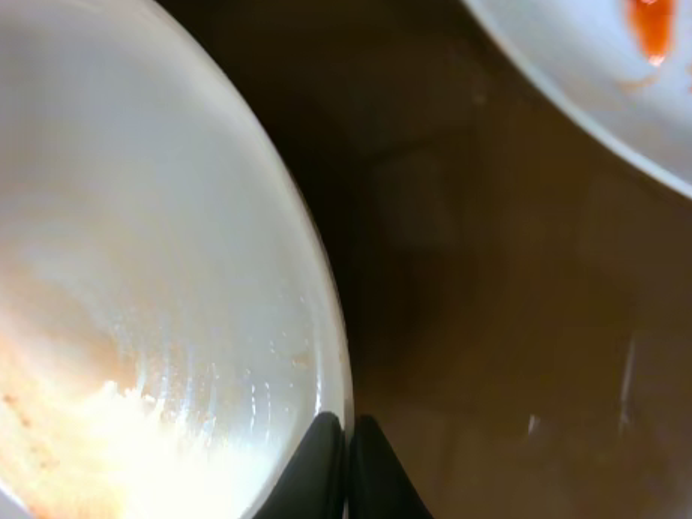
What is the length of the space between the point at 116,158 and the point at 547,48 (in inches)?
3.62

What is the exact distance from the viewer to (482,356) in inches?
4.17

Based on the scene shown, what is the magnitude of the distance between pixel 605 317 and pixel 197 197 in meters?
0.089

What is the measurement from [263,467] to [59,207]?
81mm

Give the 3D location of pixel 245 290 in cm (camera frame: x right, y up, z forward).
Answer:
(-2.2, -0.7, 10.9)

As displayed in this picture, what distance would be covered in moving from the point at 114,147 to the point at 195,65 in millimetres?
27

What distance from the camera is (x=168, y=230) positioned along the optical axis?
11.2 cm

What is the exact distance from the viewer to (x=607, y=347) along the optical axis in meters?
0.098

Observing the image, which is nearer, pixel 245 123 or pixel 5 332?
pixel 245 123

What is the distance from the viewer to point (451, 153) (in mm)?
99

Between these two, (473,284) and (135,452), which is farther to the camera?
(135,452)

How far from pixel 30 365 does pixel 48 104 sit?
7.0cm

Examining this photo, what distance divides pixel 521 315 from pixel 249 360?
0.199 ft

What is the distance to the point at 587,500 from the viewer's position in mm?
106

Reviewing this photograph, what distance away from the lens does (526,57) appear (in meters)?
0.075

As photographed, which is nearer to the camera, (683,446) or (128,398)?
(683,446)

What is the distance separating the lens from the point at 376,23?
0.097 meters

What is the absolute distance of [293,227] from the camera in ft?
0.349

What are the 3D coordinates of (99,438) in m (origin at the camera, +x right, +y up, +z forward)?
(-0.066, -0.048, 0.129)

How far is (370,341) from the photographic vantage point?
0.113m

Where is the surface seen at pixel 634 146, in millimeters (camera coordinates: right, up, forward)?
(44, 17, 75)
